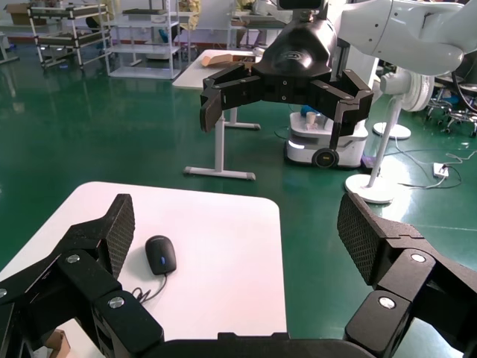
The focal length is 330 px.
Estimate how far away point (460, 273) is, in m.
0.10
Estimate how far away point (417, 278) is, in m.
0.10
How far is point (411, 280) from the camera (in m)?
0.10
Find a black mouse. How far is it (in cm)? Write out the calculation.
Pixel: (158, 246)
Opposite edges: (156, 235), (165, 274)
Size in the image = sqrt((165 - 156)^2 + (274 - 235)^2) = 40 px
Physical size: about 8.1 cm
Depth = focal length * physical size / size in the image = 330 * 8.1 / 40 = 66.8 cm
